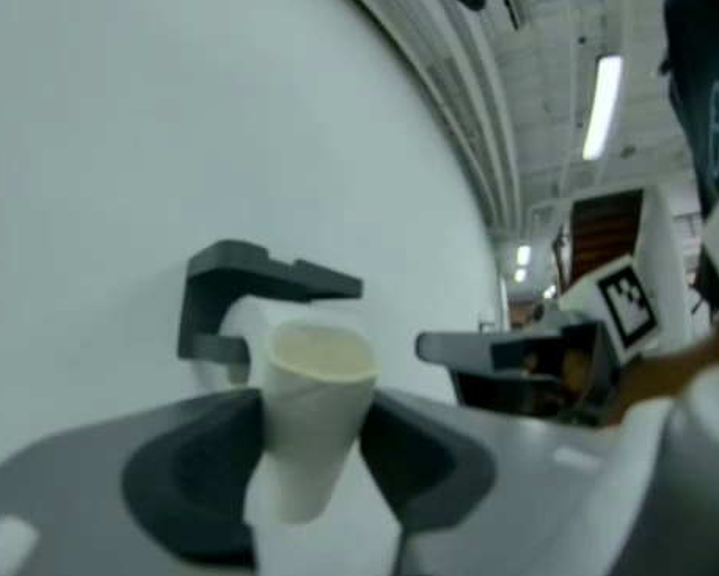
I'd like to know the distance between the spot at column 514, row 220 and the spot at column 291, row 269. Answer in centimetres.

394.7

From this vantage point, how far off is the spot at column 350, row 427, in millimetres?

88

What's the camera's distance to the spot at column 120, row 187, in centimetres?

13.2

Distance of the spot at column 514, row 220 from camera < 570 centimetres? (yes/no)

Yes

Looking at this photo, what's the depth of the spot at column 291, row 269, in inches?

7.0

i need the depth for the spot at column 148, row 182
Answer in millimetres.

154

